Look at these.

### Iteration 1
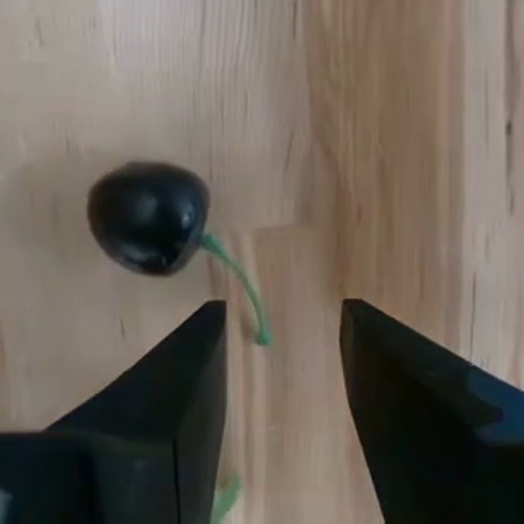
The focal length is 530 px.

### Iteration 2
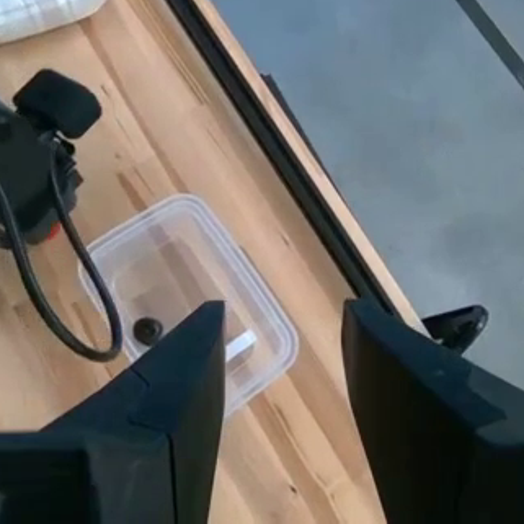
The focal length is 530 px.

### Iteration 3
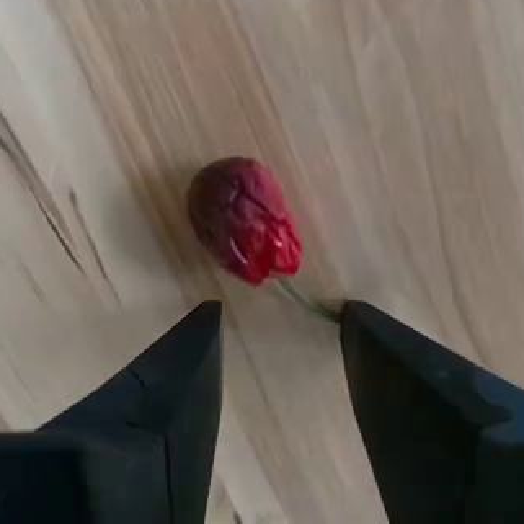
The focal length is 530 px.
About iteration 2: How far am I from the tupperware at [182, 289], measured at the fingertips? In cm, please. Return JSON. {"result_cm": 38.5}
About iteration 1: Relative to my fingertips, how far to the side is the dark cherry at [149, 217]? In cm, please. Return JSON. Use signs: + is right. {"right_cm": -2.9}
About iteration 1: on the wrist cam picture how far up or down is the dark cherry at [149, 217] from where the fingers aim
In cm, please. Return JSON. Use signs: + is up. {"up_cm": 2.0}
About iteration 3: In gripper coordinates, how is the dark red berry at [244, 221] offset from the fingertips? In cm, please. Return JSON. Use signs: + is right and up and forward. {"right_cm": -1.0, "up_cm": 2.5, "forward_cm": -0.9}
